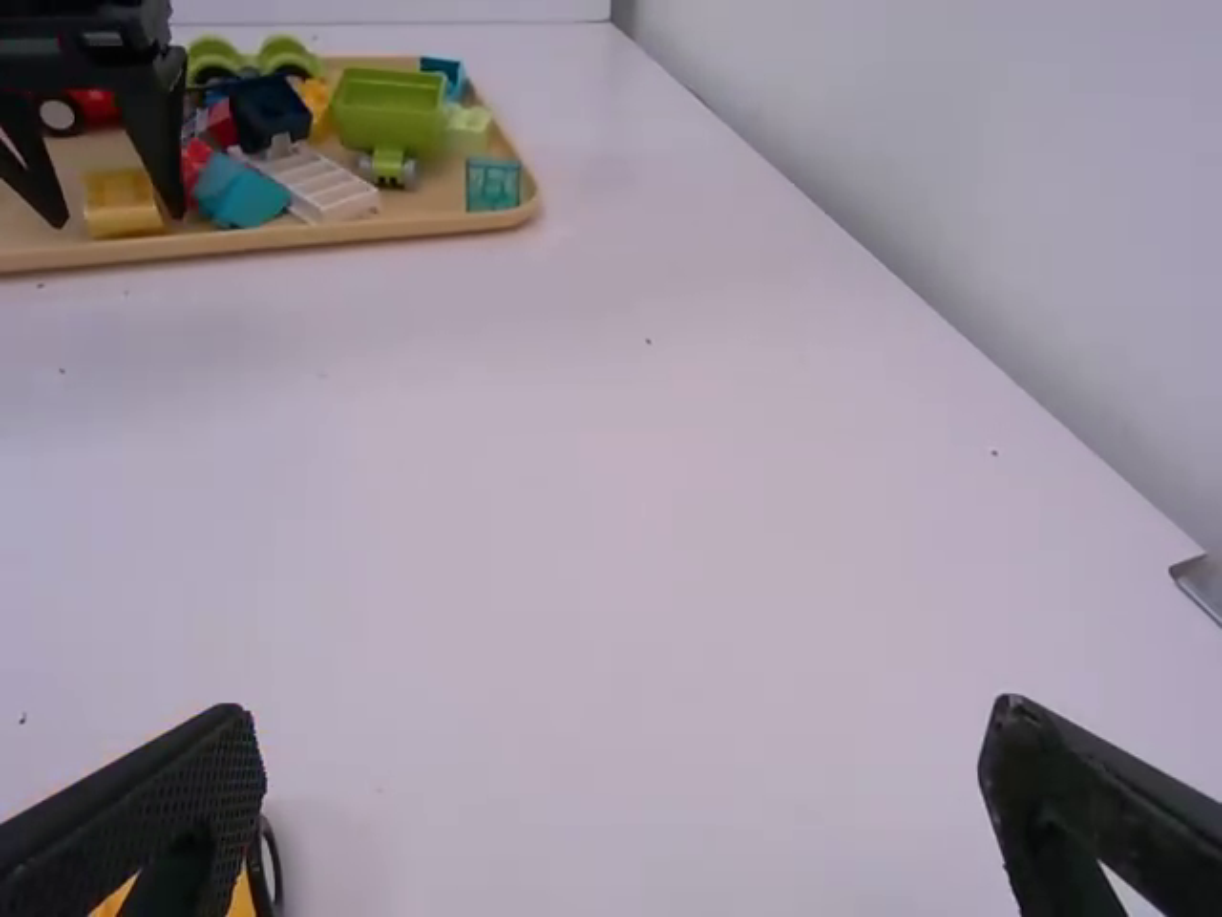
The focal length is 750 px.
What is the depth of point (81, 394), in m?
0.316
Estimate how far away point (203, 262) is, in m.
0.393
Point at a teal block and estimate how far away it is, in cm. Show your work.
Pixel: (493, 180)
Edges: (466, 185), (520, 185)
Size in pixels = 520 − 466 = 54 px
Physical size ≈ 3.3 cm
Depth = focal length × physical size / size in pixels = 750 × 3.3 / 54 = 45.8 cm
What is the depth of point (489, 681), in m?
0.245
